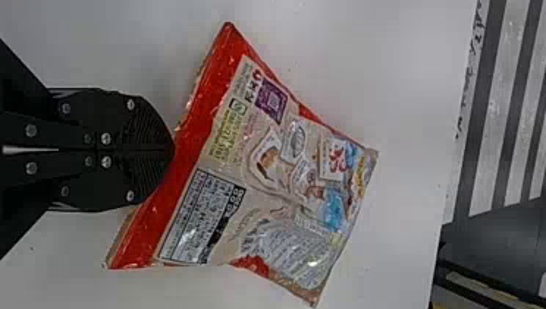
the spot at pixel 496,293 or the spot at pixel 332,210 in front ... spot at pixel 332,210
the spot at pixel 457,173 to the spot at pixel 496,293 dist (cm) ... 94
3D dist the spot at pixel 495,211 to the spot at pixel 461,117 (cm) ... 147
the spot at pixel 474,136 depth (from camera) (cm) ... 256
